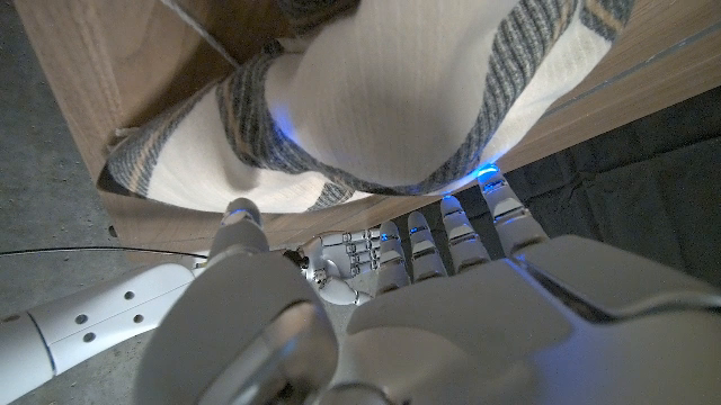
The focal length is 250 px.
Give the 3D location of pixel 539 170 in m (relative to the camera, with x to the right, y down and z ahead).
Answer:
(0.456, -0.106, 0.642)

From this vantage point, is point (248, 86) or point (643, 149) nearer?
point (248, 86)

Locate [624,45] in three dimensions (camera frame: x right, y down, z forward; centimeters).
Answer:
(24.7, -14.7, 23.5)

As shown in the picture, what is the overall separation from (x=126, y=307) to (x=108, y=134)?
181 mm

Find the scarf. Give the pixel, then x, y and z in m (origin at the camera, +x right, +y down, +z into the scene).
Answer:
(383, 101), at (0.009, -0.042, 0.101)

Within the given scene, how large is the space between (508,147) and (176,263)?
0.375 m

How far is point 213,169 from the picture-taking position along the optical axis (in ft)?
0.512

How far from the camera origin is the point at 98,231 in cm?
67.1

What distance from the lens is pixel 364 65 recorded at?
96 millimetres

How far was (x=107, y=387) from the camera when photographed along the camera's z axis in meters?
0.588

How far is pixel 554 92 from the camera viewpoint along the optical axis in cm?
15.8

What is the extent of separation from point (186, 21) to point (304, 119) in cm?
9.0

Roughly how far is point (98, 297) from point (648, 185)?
913mm

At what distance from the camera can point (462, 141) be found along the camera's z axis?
123 millimetres

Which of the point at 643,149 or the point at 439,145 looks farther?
the point at 643,149

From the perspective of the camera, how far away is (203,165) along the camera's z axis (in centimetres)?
15.7

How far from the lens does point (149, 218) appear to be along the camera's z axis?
38.3cm

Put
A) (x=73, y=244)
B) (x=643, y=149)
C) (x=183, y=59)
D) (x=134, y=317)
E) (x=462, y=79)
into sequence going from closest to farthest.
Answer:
(x=462, y=79)
(x=183, y=59)
(x=134, y=317)
(x=643, y=149)
(x=73, y=244)
